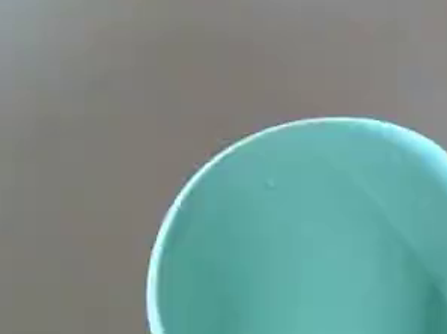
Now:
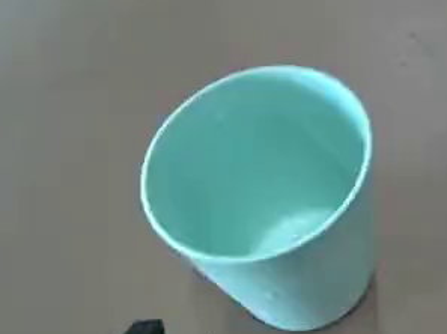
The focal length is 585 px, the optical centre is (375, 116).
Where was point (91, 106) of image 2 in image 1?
[83, 162]
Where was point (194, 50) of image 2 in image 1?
[225, 109]
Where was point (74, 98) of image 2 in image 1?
[65, 149]
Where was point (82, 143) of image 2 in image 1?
[61, 210]
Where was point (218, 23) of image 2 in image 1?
[259, 80]
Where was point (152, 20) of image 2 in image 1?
[179, 66]
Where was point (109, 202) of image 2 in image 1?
[77, 300]
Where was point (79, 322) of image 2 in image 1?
out of view
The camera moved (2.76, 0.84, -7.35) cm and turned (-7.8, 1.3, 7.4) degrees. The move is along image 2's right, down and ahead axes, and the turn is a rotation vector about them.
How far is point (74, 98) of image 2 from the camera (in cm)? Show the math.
In image 1: (65, 149)
Lens distortion: small
With the camera's turn undone = (65, 149) rotated by (7.8, -1.3, -7.4) degrees = (51, 110)
Disparity in x = 51 - 74 = -23 px
Pixels from centre = 51 - 375 = -324 px
Depth = (focal length × move right - pixels from centre × move ahead) / disparity = (585 × 2.76 - (-324) × (-7.35)) / (-23) = (1614.6 - 2381.4) / (-23) = -766.8 / (-23) = 33.3 cm
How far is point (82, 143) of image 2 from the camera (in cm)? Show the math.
In image 1: (61, 210)
Lens distortion: small
With the camera's turn undone = (61, 210) rotated by (7.8, -1.3, -7.4) degrees = (59, 171)
Disparity in y = 171 - 143 = 28 px
Pixels from centre = 171 - 116 = 55 px
Depth = (focal length × move down - pixels from centre × move ahead) / disparity = (585 × 0.84 - 55 × (-7.35)) / 28 = (491.4 - (-404.25)) / 28 = 895.65 / 28 = 32.0 cm
